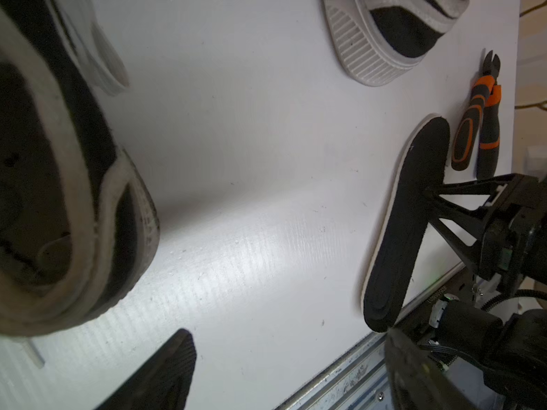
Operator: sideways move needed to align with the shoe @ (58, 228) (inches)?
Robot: 4.3 in left
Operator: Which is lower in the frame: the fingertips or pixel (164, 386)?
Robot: Pixel (164, 386)
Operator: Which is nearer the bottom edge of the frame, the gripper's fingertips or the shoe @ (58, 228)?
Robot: The gripper's fingertips
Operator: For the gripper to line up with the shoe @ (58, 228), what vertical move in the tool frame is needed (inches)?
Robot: 1.2 in up
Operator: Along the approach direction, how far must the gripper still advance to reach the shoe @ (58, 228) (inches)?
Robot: About 1.3 in
